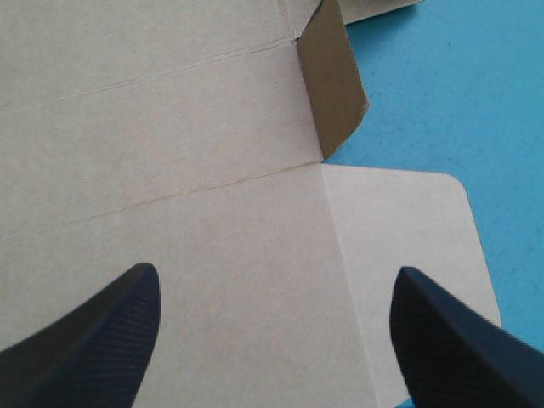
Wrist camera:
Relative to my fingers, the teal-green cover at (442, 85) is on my right.
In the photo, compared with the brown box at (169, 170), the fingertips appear lower.
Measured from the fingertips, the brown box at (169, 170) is 23 centimeters away.
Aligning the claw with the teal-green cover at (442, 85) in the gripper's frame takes 13 centimeters right and 3 centimeters up.
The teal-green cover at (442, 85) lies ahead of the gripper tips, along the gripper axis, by 22 centimeters.
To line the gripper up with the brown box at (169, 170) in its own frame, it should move 8 centimeters left and 3 centimeters down.
